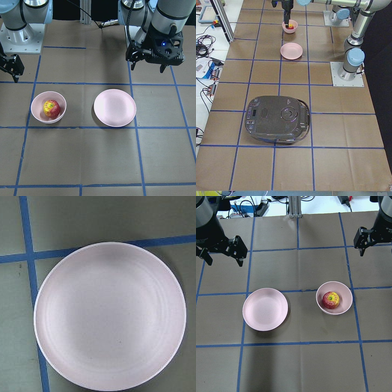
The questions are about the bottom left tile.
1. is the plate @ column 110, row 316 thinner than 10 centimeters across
No
